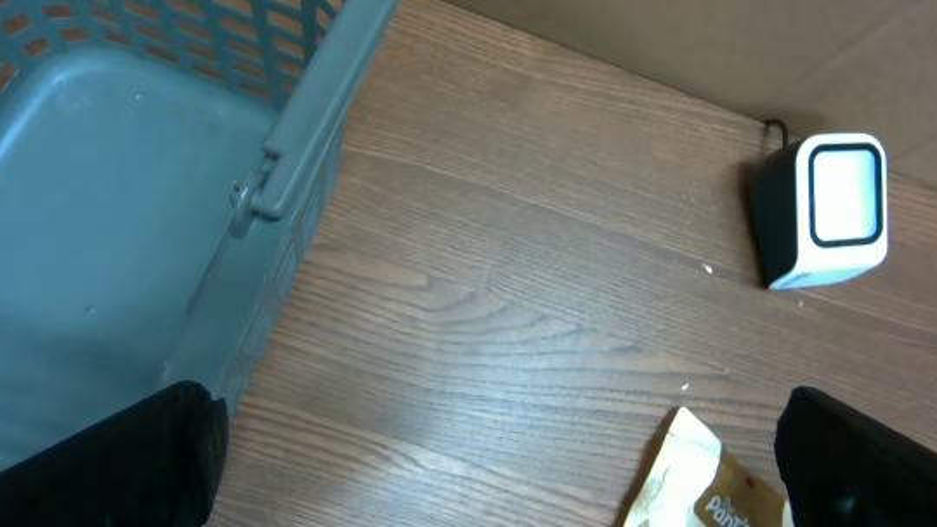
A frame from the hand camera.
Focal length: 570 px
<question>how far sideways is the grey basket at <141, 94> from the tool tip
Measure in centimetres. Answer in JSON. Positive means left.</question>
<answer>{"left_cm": 26.9}</answer>
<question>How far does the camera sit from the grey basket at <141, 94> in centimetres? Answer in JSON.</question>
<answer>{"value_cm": 43.3}</answer>
